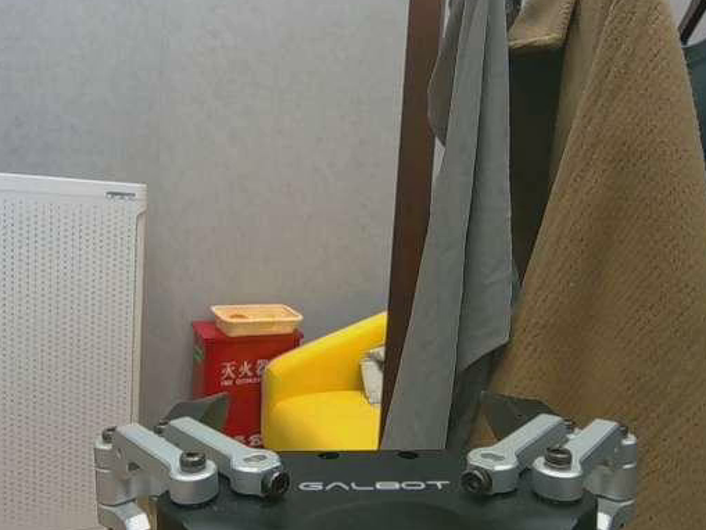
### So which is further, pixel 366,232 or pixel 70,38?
Checking pixel 366,232 against pixel 70,38, the farther from the camera turns out to be pixel 366,232.

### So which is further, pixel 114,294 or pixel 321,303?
Checking pixel 114,294 against pixel 321,303, the farther from the camera turns out to be pixel 321,303.

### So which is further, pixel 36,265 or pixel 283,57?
Checking pixel 36,265 against pixel 283,57, the farther from the camera turns out to be pixel 283,57.

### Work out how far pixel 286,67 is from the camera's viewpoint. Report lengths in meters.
The depth of pixel 286,67 is 1.45 metres.

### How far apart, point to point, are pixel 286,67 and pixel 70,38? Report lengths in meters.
The distance from pixel 286,67 to pixel 70,38 is 0.52 metres.

